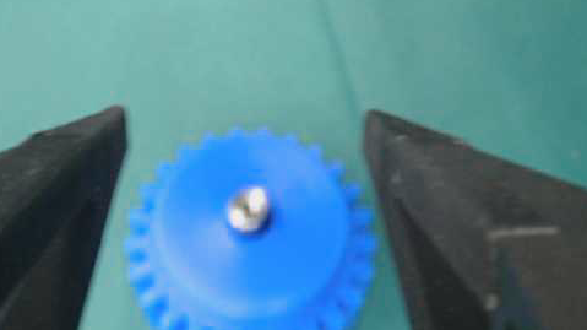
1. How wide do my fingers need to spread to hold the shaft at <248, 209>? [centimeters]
1.2cm
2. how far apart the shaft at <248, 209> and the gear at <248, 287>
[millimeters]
23mm
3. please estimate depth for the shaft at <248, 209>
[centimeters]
23.8cm
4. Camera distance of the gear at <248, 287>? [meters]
0.230m
